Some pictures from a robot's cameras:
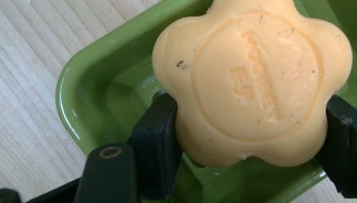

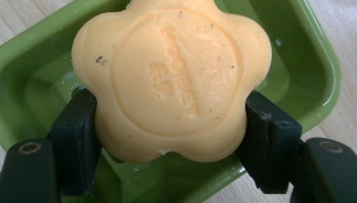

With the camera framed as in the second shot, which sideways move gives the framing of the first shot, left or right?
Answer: left
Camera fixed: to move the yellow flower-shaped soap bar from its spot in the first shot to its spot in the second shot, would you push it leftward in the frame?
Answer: yes
